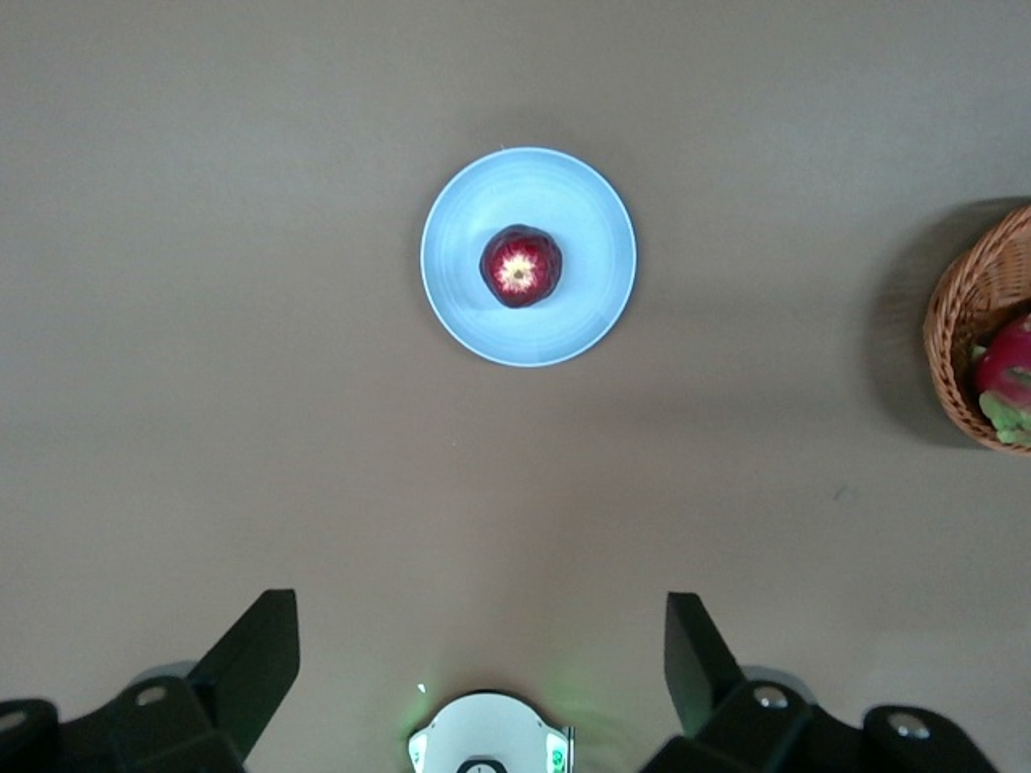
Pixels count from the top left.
the apple at (521, 264) span across - 0.068 meters
the blue plate at (542, 189) span across - 0.199 meters
camera depth of the apple at (521, 264) - 0.519 meters
the blue plate at (542, 189) range from camera - 0.578 meters
range to the basket at (983, 290) - 0.575 meters
